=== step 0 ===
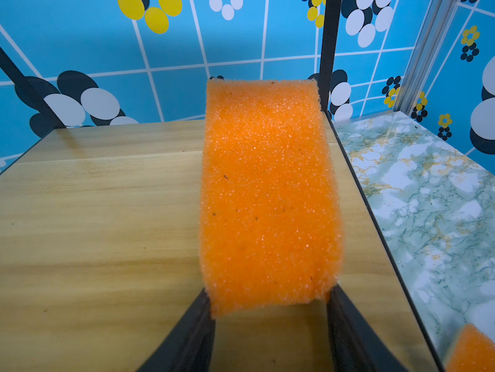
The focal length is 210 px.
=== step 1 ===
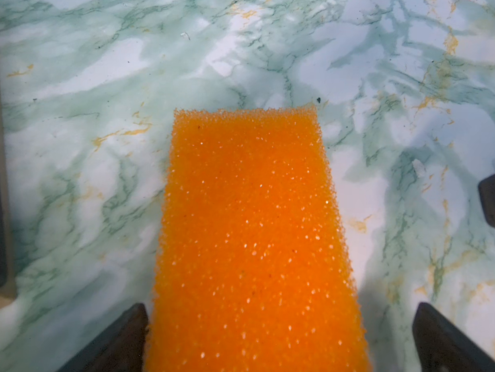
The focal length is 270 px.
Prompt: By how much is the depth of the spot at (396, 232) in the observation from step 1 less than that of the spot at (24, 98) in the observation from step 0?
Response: 25.4cm

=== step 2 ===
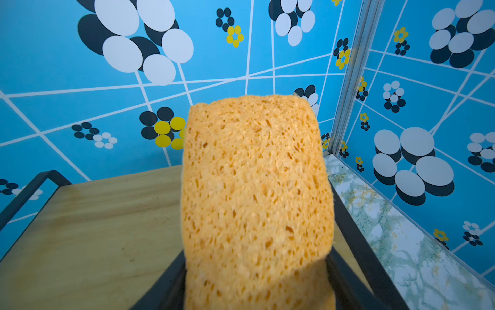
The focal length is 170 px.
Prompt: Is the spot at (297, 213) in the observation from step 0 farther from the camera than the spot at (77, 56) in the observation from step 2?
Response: no

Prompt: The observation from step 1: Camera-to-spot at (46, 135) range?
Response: 14.8cm

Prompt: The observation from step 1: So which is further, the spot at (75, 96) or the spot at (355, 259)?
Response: the spot at (75, 96)

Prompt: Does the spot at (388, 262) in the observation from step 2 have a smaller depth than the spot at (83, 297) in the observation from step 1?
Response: no

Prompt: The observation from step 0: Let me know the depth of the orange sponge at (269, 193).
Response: 9.9cm

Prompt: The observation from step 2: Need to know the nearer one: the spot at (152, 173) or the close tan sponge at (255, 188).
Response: the close tan sponge at (255, 188)

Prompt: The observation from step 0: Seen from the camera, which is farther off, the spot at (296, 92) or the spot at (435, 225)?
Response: the spot at (435, 225)

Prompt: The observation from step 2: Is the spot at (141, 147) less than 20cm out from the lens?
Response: no

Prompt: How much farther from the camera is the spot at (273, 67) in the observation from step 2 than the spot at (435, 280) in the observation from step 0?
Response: 19.6cm

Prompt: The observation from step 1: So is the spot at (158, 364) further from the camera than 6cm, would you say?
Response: yes

